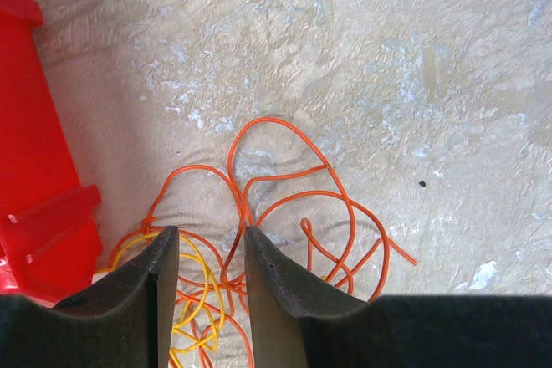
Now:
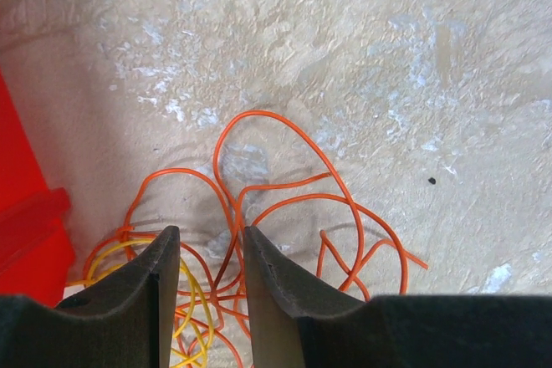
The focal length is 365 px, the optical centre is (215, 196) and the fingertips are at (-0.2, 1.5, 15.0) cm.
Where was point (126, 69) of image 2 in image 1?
[155, 82]
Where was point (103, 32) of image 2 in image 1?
[136, 51]
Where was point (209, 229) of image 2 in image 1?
[223, 224]
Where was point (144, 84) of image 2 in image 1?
[169, 96]
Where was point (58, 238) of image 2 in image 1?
[87, 230]
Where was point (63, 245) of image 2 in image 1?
[92, 237]
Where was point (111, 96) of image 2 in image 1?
[141, 106]
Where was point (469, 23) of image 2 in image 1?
[451, 47]
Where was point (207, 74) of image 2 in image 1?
[225, 88]
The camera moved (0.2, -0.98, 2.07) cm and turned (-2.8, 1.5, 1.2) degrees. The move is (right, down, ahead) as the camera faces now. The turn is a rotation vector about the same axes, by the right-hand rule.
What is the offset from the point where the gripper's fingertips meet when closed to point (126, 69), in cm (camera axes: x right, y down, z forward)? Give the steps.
Match in image 1: (155, 82)
Lens distortion: small
Corrected for the turn = (155, 82) rotated by (2.8, -1.5, -1.2) degrees = (141, 63)
Disparity in x = 141 − 126 = 15 px
Pixels from centre = 141 − 215 = -74 px
Depth = (focal length × move right − pixels from centre × move ahead) / disparity = (365 × 0.2 − (-74) × 2.07) / 15 = (73 − (-153.18)) / 15 = 226.18 / 15 = 15.1 cm
Right of the camera = (x − centre x) × depth / focal length = (126 − 215) × 15.1 / 365 = -3.7 cm
Down from the camera = (y − centre y) × depth / focal length = (69 − 196) × 15.1 / 365 = -5.3 cm
From the fingertips = (right, down, depth) − fingertips = (-3.7, -5.3, 15.1) − (-0.2, 1.5, 15.0) = (-3.5, -6.8, 0.1) cm
If I closed now, would that point be between the fingertips? no
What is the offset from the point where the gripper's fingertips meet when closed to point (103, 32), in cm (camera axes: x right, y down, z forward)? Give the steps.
Match in image 1: (136, 51)
Lens distortion: small
Corrected for the turn = (136, 51) rotated by (2.8, -1.5, -1.2) degrees = (121, 31)
Disparity in x = 121 − 103 = 18 px
Pixels from centre = 121 − 215 = -94 px
Depth = (focal length × move right − pixels from centre × move ahead) / disparity = (365 × 0.2 − (-94) × 2.07) / 18 = (73 − (-194.58)) / 18 = 267.58 / 18 = 14.9 cm
Right of the camera = (x − centre x) × depth / focal length = (103 − 215) × 14.9 / 365 = -4.6 cm
Down from the camera = (y − centre y) × depth / focal length = (32 − 196) × 14.9 / 365 = -6.7 cm
From the fingertips = (right, down, depth) − fingertips = (-4.6, -6.7, 14.9) − (-0.2, 1.5, 15.0) = (-4.4, -8.2, -0.1) cm
If I closed now, would that point be between the fingertips? no
